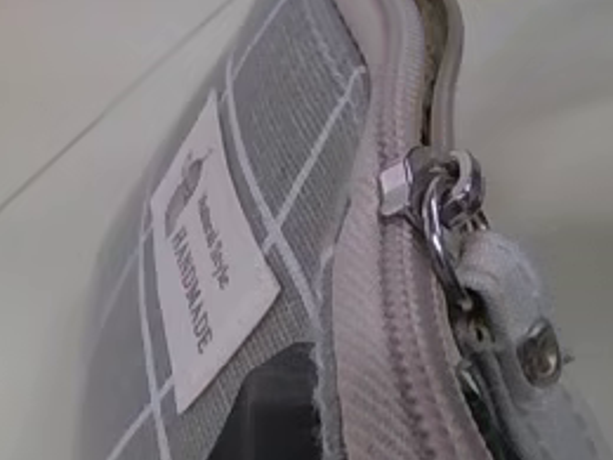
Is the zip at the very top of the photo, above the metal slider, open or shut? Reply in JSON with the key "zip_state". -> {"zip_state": "open"}
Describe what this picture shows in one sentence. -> A close-up of a grey fabric pouch with white crossing lines, a pale zip with a silver slider and a sewn-on tag, resting on a pale surface.
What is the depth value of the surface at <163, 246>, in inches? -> 5.9
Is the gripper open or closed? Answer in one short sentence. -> I can't tell, because only one dark shape that may be part of the gripper is in view.
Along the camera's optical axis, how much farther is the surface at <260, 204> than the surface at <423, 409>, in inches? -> 2.5
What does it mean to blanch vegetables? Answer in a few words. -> Boil briefly, then cool in ice water.
